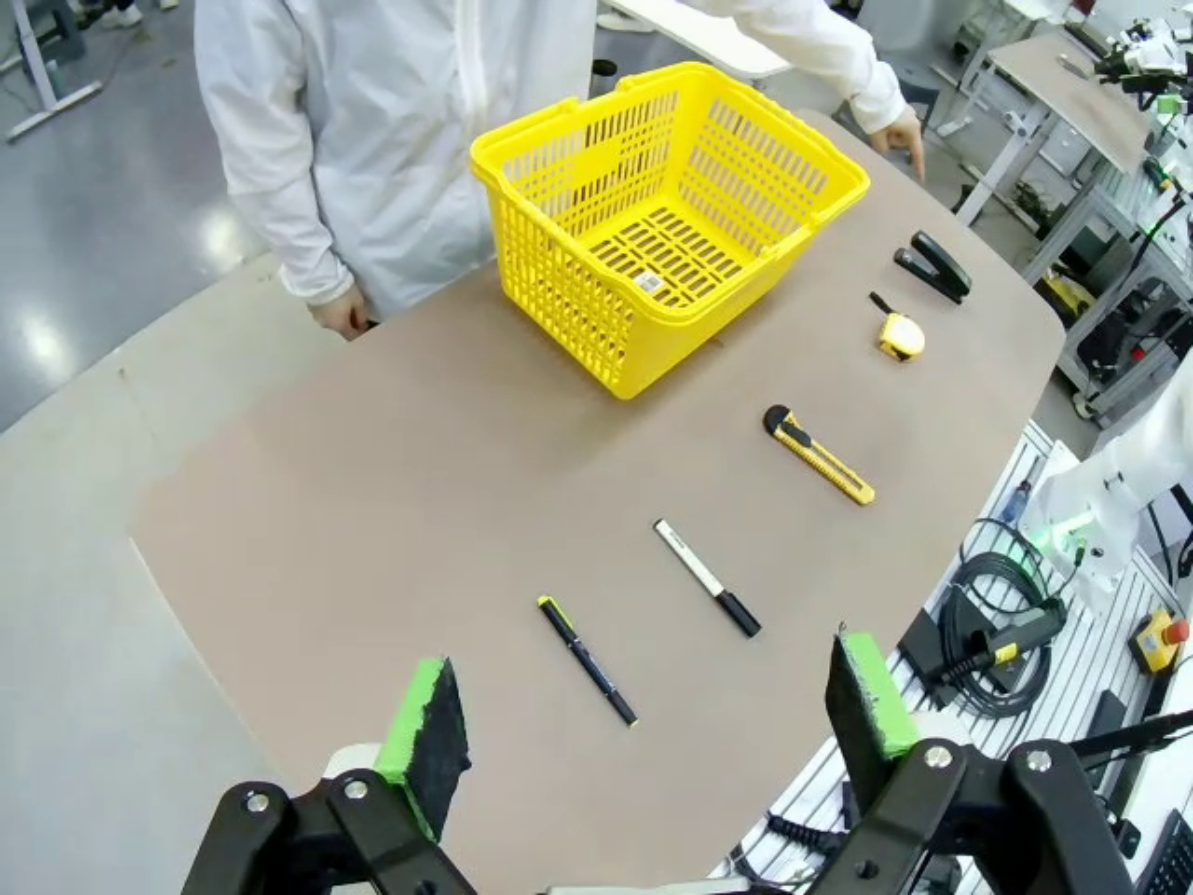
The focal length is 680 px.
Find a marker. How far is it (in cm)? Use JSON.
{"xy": [731, 605], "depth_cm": 59.0}
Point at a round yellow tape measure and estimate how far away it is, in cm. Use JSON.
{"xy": [901, 336], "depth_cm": 76.5}
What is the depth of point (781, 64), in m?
1.122
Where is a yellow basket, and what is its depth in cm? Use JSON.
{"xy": [657, 204], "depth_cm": 81.0}
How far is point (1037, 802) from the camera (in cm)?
7.4
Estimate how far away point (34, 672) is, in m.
1.124
